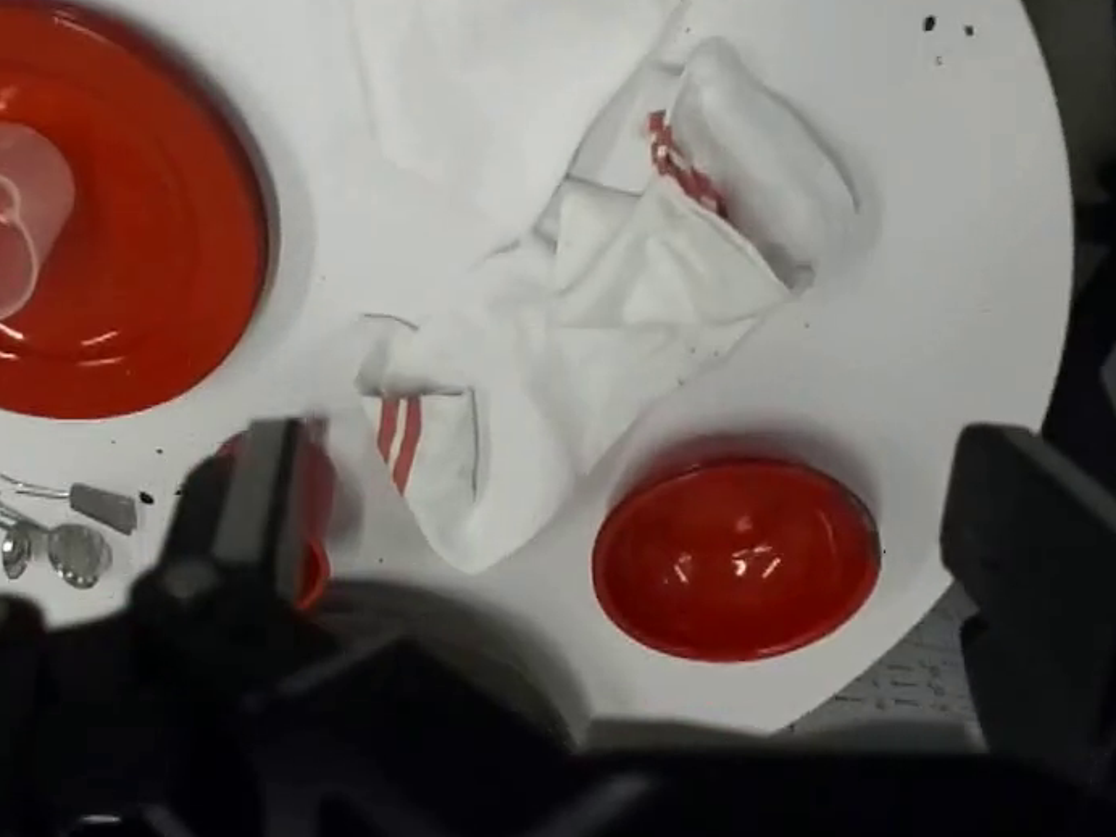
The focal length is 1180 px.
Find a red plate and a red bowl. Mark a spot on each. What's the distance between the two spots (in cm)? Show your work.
Red plate: at (155, 247), depth ≈ 65.7 cm
Red bowl: at (734, 562), depth ≈ 72.5 cm
Offset in the image plane ≈ 38.9 cm
Depth offset = 72.5 − 65.7 = 6.8 cm
Distance = √(offset in the image plane² + depth offset²) = √(38.9² + 6.8²) = 39.5 cm
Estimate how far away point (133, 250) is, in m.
0.659
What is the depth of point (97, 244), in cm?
66.0
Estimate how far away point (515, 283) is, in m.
0.641
